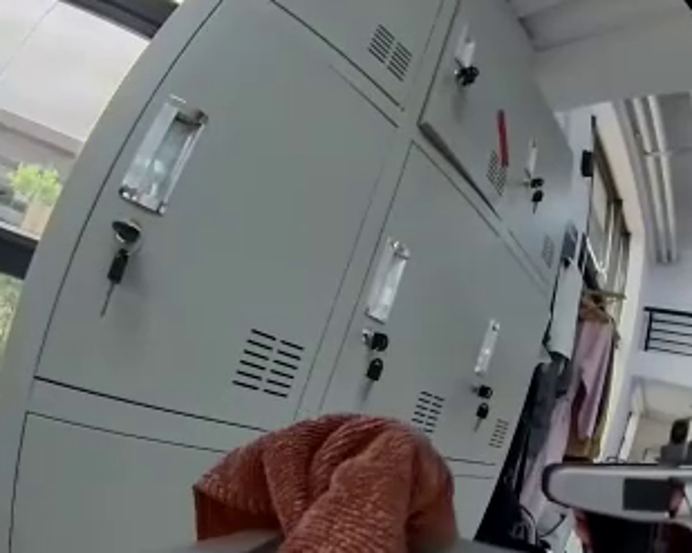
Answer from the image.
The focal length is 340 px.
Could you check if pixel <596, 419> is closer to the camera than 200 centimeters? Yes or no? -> yes
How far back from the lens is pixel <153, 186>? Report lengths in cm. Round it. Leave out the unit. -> 25
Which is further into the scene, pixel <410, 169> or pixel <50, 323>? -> pixel <410, 169>
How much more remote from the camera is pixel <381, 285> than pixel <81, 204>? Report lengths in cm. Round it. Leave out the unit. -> 20
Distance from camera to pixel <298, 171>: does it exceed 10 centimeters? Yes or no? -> yes
